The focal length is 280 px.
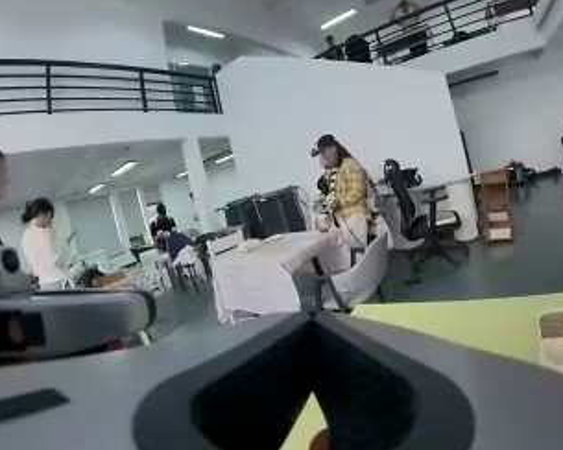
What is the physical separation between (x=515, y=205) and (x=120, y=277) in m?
5.197

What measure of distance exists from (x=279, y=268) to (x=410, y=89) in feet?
9.736

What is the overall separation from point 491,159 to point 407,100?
3126 mm

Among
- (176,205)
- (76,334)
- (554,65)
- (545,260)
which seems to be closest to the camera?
(76,334)

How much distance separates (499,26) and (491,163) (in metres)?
2.750

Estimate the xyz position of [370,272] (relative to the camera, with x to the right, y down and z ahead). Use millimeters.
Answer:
(493, 276, 1526)

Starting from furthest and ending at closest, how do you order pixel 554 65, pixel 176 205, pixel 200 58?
pixel 176 205
pixel 200 58
pixel 554 65

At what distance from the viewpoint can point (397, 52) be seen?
471.9 cm

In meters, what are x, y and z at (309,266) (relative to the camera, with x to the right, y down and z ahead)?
(0.206, 0.319, 2.122)

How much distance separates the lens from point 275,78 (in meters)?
4.239

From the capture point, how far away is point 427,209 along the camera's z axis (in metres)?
2.994

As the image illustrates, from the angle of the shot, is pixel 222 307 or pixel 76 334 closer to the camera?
pixel 76 334

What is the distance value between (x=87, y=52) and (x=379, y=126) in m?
4.684

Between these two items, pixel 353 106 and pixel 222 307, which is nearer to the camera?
pixel 222 307

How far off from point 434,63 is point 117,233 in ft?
29.882

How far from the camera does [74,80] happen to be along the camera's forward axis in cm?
338.8

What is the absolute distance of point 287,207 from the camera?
13.772ft

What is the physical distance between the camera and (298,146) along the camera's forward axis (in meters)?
4.356

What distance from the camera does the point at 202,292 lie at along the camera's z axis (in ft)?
12.974

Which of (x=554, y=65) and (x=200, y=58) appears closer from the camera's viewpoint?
(x=554, y=65)

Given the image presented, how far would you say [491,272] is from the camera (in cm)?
204.4

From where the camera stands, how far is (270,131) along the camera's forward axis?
15.219ft

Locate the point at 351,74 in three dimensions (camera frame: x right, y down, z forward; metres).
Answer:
(0.964, -2.107, 3.436)
